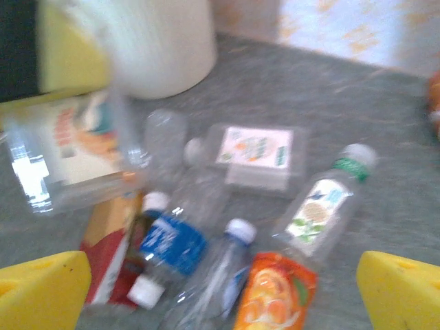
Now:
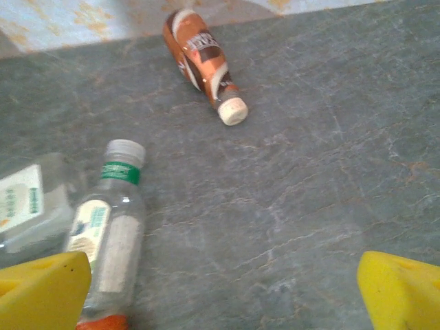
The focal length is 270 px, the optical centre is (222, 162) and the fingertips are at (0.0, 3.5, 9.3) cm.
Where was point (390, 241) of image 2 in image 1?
out of view
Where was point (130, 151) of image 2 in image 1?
[368, 160]
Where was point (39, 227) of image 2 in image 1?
[276, 176]
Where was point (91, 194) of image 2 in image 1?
[333, 176]
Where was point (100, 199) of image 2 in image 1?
[341, 183]
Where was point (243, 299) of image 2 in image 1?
out of view
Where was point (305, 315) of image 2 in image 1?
out of view
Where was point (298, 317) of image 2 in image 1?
out of view
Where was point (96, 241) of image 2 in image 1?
[328, 212]
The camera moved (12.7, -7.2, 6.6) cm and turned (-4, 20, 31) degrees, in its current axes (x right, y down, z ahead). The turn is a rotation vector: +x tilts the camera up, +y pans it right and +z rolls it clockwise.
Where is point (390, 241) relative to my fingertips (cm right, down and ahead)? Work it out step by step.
Same point in image 1: out of view, so can't triangulate
Estimated depth ~ 24.8 cm
Right of the camera ~ 15.7 cm
Down from the camera ~ 7.4 cm
Offset = (right, down, depth) - fingertips = (15.7, 7.4, 24.8) - (0.0, 3.5, 9.3) = (15.7, 3.9, 15.5) cm
Between the fingers? no
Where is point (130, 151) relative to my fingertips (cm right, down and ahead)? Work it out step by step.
Same point in image 1: (368, 160)
Lens distortion: small
With the camera's turn undone = (368, 160) rotated by (4, -20, -31) degrees = (243, 99)
Disparity in x = 243 - 130 = 113 px
Pixels from centre = 243 - 222 = 21 px
Depth = (focal length * move right - pixels from centre * move ahead) / disparity = (270 * 12.7 - 21 * 6.6) / 113 = (3429 - 138.6) / 113 = 3290.4 / 113 = 29.1 cm
Right of the camera = (x - centre x) * depth / focal length = (130 - 222) * 29.1 / 270 = -9.9 cm
Down from the camera = (y - centre y) * depth / focal length = (151 - 162) * 29.1 / 270 = -1.2 cm
Offset = (right, down, depth) - fingertips = (-9.9, -1.2, 29.1) - (0.0, 3.5, 9.3) = (-9.9, -4.7, 19.8) cm
Between the fingers? no
